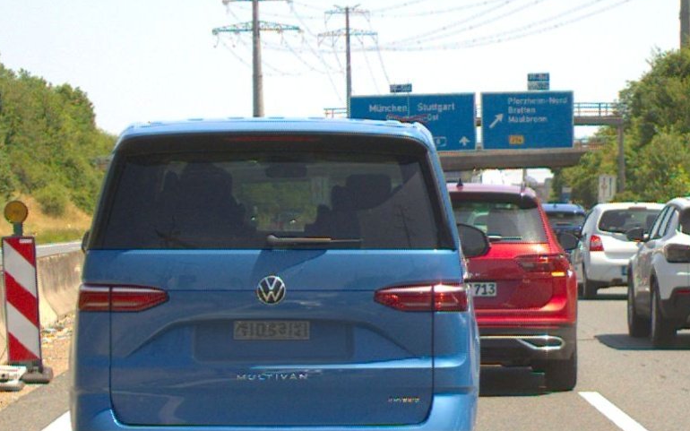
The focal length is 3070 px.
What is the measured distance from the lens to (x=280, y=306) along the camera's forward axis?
13.7 m

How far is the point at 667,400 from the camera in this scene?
75.4 feet

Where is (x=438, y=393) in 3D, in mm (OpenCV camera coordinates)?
(418, 788, 13661)

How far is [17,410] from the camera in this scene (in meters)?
21.4

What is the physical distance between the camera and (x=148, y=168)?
13.8 meters

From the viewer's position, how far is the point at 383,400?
13621 mm

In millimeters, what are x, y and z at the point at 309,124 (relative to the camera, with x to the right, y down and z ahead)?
(-163, -420, 14239)

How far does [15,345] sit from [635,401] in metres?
6.45

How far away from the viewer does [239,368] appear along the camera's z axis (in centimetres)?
1359

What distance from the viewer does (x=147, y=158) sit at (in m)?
13.9

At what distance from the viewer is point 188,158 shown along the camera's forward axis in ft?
45.7

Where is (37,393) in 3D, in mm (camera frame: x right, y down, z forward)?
(-2343, 1351, 23410)

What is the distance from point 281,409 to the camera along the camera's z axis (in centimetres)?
1362
